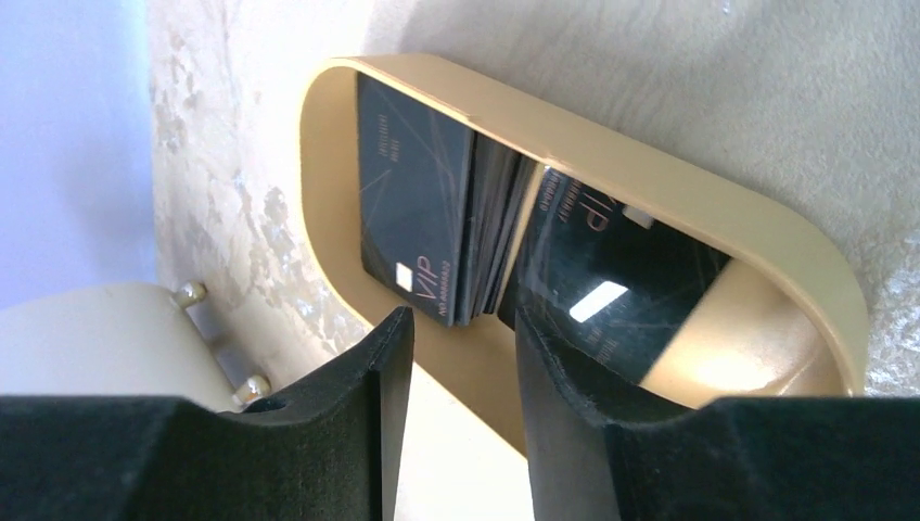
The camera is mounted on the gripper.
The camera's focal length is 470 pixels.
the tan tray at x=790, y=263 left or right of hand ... Right
